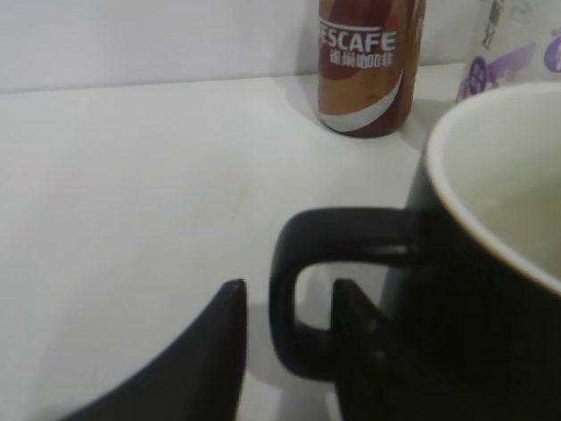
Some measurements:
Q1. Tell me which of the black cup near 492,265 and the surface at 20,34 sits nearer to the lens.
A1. black cup near 492,265

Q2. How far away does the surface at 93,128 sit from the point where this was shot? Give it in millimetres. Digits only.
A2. 278

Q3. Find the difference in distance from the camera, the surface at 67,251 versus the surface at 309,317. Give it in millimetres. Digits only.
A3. 34

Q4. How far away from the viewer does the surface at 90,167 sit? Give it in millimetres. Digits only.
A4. 245

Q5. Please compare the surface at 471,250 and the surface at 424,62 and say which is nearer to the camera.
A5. surface at 471,250

